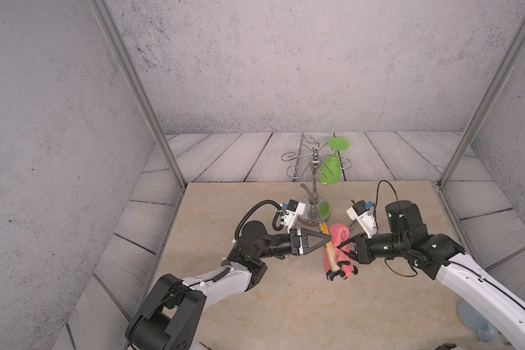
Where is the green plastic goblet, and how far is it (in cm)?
(331, 165), 100.5 cm
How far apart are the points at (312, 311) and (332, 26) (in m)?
0.864
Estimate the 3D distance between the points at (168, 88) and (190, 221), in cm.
49.7
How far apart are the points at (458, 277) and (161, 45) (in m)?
0.998
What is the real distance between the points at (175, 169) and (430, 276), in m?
1.058
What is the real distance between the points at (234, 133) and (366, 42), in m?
0.561
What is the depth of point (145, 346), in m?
0.444
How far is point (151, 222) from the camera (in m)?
1.038
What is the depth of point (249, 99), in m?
0.982
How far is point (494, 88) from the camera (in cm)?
91.7
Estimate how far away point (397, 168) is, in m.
1.227
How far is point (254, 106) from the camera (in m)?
1.000
